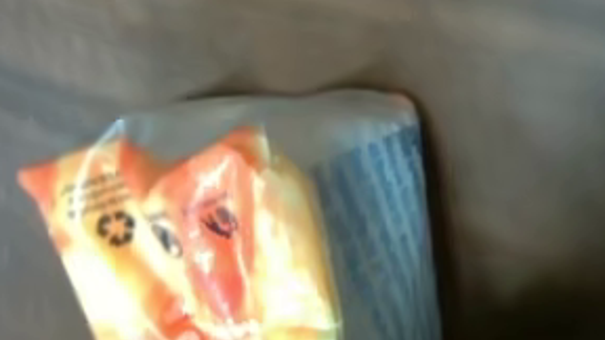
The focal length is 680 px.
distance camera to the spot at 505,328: 0.082 m
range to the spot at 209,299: 0.089 m
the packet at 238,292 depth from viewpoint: 0.081 m
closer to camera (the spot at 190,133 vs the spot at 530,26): the spot at 530,26
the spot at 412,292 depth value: 0.077 m
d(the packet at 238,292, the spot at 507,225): 0.032 m
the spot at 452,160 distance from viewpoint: 0.077 m
